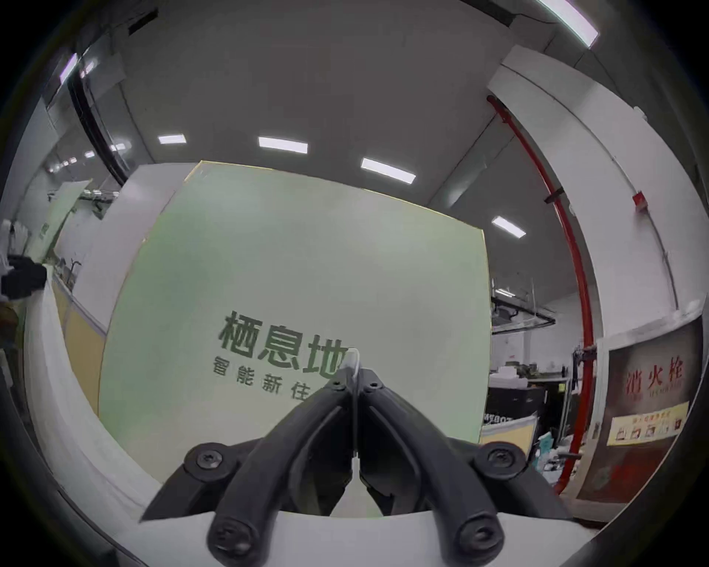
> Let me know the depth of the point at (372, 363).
About 47.2cm.
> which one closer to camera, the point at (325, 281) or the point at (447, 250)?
The point at (325, 281) is nearer.
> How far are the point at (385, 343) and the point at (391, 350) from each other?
About 2.4cm, straight-line.
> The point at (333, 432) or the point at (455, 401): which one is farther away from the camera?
That's the point at (455, 401).
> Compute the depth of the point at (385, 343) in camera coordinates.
Looks like 50.0cm.
